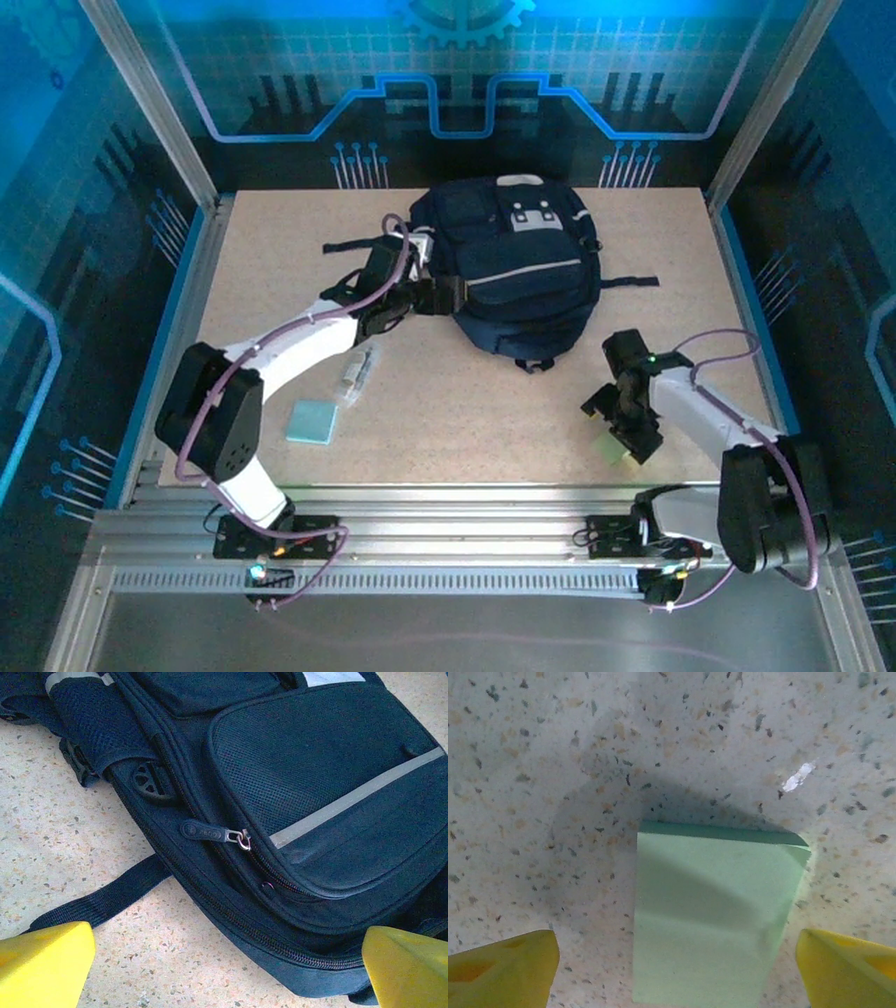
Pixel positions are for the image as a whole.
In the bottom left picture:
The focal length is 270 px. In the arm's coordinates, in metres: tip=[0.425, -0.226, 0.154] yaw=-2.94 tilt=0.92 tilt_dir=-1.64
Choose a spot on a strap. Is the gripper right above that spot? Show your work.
Strap: at (105, 899)
Where the gripper would land: (171, 947)
Gap right in the picture ~ -0.054 m
Gap up in the picture ~ 0.032 m
Picture right, in the arm's axes = (cos(yaw), sin(yaw)) = (cos(-2.94), sin(-2.94)) = (-0.980, -0.200)
Picture up, in the arm's axes = (-sin(yaw), cos(yaw)) = (0.200, -0.980)
Move = gap right * picture right + gap up * picture up = -0.054 * (-0.980, -0.200) + 0.032 * (0.200, -0.980) = (0.059, -0.021) m
Goal = tip + move = (0.425, -0.226) + (0.059, -0.021) = (0.484, -0.247) m
Distance to move = sqrt(0.059**2 + (-0.021)**2) = 0.063 m
Lined up (within 0.02 m)? 0.063 >= 0.02, so no
